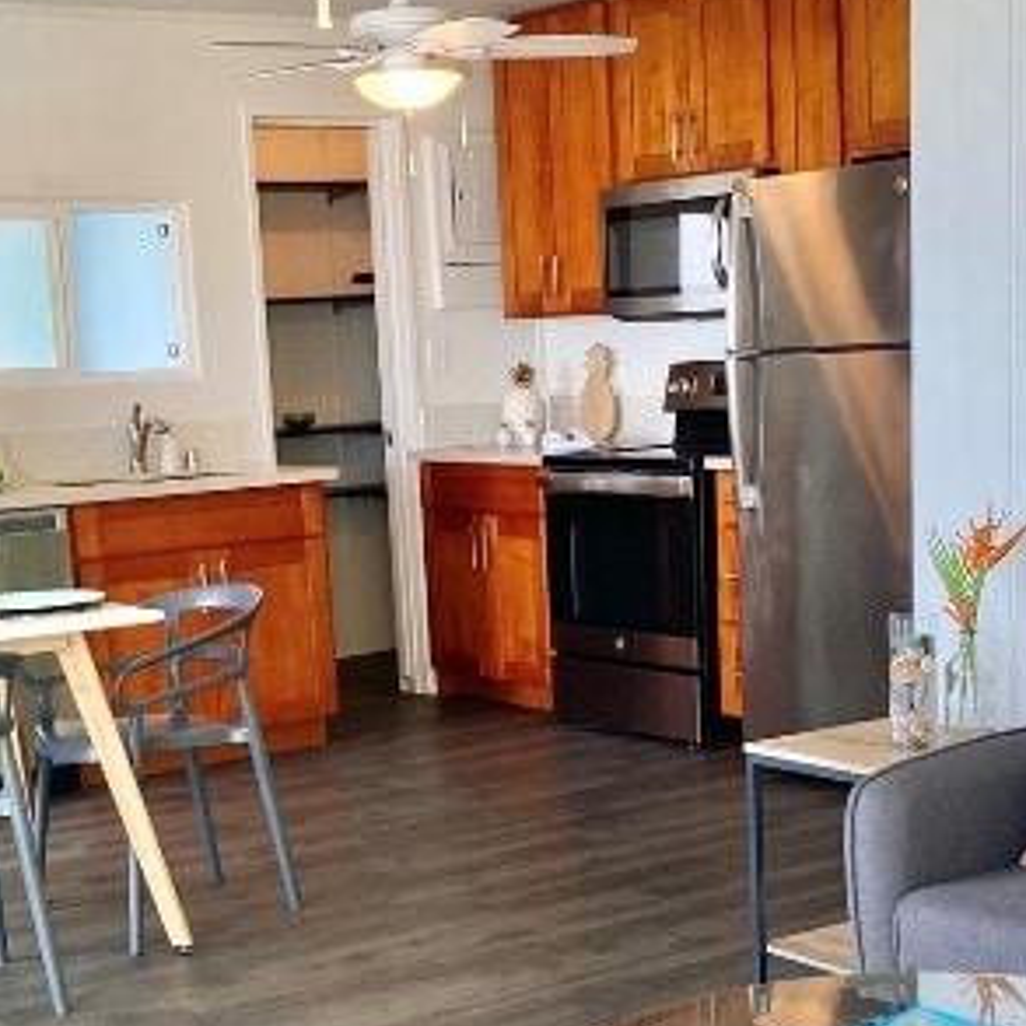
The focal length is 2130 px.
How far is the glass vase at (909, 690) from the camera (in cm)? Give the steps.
Edges: (910, 615), (910, 750)
Physical size ≈ 25.2 cm
Size in the image = 750 - 615 = 135 px
Distance from the camera = focal length × physical size / size in the image = 2130 × 25.2 / 135 = 397.6 cm
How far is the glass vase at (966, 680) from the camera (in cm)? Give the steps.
Edges: (958, 628), (958, 733)
Physical size ≈ 20.0 cm
Size in the image = 733 - 628 = 105 px
Distance from the camera = focal length × physical size / size in the image = 2130 × 20.0 / 105 = 405.7 cm
